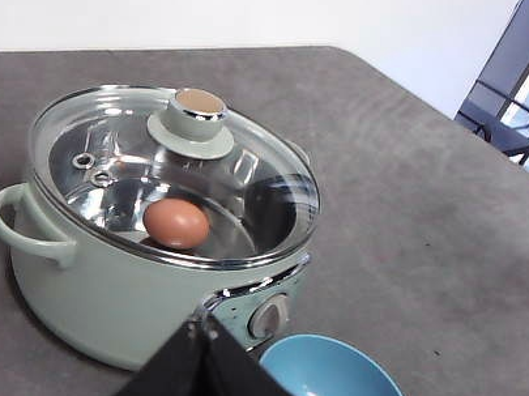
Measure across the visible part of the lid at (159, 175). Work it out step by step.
Physical span ≈ 24.0 cm
Edge pixels: (32, 169), (315, 184)
Span in pixels = √((315 - 32)² + (184 - 169)²) = 283 px
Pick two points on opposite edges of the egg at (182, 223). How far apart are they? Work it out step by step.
Physical span ≈ 5.8 cm
Edge pixels: (144, 223), (208, 223)
Span in pixels = 208 - 144 = 64 px
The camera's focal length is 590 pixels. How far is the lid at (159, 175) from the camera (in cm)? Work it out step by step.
Distance = focal length × physical span / span in pixels = 590 × 24.0 / 283 = 50.0 cm
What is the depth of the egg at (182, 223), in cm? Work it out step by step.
Distance = focal length × physical span / span in pixels = 590 × 5.8 / 64 = 53.5 cm
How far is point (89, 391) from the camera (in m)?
0.462
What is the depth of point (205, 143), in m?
0.447
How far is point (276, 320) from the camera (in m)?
0.435
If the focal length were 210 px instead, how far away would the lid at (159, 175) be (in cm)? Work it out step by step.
Distance = focal length × physical span / span in pixels = 210 × 24.0 / 283 = 17.8 cm
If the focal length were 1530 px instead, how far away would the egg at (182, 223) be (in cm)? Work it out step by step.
Distance = focal length × physical span / span in pixels = 1530 × 5.8 / 64 = 138.7 cm
